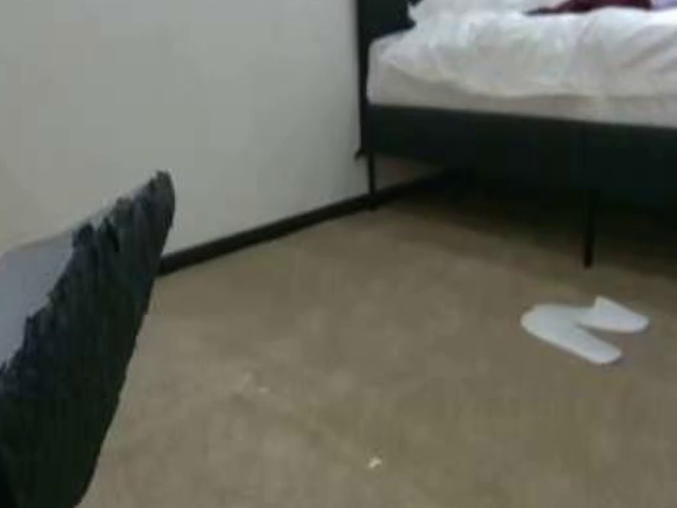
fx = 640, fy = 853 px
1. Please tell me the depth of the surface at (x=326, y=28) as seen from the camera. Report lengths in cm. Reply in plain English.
The surface at (x=326, y=28) lies at roughly 240.7 centimetres from the camera.
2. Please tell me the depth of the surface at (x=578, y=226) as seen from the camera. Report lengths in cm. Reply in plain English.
The surface at (x=578, y=226) lies at roughly 221.0 centimetres from the camera.
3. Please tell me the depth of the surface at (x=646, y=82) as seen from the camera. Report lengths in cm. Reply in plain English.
The surface at (x=646, y=82) lies at roughly 162.1 centimetres from the camera.
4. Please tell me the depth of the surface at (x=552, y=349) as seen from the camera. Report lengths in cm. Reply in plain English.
The surface at (x=552, y=349) lies at roughly 145.7 centimetres from the camera.
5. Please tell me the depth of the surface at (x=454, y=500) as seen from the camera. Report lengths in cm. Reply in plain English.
The surface at (x=454, y=500) lies at roughly 104.2 centimetres from the camera.
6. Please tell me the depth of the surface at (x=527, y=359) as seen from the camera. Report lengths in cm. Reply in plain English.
The surface at (x=527, y=359) lies at roughly 142.1 centimetres from the camera.
